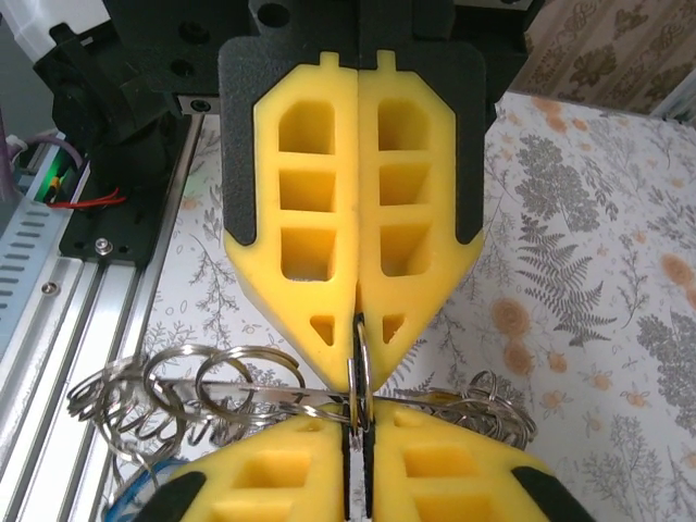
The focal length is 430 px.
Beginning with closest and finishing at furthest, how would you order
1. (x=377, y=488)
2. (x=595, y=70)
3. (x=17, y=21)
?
(x=377, y=488)
(x=17, y=21)
(x=595, y=70)

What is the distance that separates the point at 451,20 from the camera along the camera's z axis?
0.084 meters

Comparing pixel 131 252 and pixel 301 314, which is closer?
pixel 301 314

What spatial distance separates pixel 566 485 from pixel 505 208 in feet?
0.917

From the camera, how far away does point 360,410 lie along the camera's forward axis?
0.269ft

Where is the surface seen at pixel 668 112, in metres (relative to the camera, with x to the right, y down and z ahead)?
(0.534, -0.249, 0.706)

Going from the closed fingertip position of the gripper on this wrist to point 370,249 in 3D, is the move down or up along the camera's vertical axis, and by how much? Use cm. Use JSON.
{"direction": "up", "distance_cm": 3.8}

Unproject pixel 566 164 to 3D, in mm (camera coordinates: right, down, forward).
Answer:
(276, -123, 543)

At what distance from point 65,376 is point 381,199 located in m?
0.321

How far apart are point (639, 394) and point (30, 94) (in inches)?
26.32

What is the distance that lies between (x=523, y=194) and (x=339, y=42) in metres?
0.466

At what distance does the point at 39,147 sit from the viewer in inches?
15.93

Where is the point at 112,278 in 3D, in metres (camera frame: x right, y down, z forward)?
(-0.199, 0.015, 0.351)

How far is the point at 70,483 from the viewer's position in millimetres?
274

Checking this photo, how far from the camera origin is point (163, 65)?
10.4cm

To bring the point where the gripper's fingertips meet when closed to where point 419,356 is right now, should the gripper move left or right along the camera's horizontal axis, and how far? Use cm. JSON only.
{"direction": "right", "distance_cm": 5.8}

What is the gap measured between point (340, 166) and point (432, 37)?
0.032 metres

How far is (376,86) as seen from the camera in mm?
81

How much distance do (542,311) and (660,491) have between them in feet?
0.558

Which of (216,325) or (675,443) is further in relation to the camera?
(675,443)

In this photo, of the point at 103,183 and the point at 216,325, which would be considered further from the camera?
the point at 103,183

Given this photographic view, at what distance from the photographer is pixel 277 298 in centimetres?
8.0

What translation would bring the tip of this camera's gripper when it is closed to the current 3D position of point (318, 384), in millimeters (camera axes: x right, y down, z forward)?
(-27, 63, 244)

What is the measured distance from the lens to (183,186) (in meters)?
0.412

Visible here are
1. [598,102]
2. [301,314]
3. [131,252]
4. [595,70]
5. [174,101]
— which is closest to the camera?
[301,314]

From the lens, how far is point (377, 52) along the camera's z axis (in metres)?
0.081

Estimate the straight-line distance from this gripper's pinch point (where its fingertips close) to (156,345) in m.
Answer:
0.284
